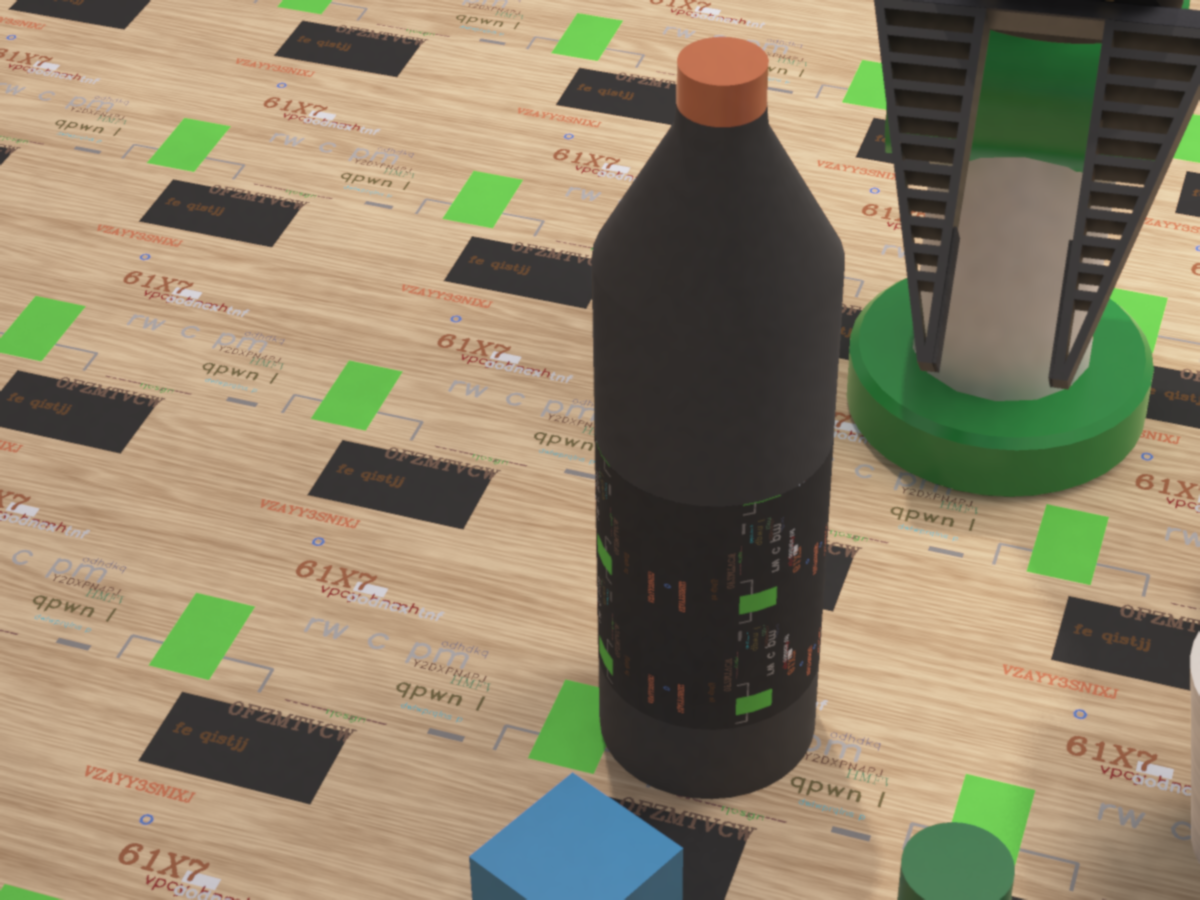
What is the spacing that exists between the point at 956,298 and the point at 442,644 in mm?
270

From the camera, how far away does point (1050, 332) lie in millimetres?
1090

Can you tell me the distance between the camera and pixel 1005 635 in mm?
1050

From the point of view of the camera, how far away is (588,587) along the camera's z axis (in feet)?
3.526

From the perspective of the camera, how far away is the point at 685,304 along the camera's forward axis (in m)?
0.831

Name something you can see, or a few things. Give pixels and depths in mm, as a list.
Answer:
- bottle (714, 442): 862 mm

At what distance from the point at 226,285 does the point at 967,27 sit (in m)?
0.596

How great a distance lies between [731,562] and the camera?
900mm

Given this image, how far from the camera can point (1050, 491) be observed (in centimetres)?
111.1

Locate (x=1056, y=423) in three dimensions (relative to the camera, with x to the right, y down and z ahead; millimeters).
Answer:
(201, -12, 1100)

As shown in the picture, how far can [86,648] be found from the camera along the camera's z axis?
1.050 m

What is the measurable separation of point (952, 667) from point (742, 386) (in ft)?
0.790

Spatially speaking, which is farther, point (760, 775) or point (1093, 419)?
point (1093, 419)

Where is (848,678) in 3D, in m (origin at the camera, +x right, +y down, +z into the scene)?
(0.103, 0.095, 1.032)

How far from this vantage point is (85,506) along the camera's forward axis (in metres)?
1.118

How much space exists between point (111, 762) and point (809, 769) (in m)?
0.280

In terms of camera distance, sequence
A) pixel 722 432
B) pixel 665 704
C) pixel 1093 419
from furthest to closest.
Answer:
1. pixel 1093 419
2. pixel 665 704
3. pixel 722 432

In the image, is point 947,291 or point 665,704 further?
point 665,704
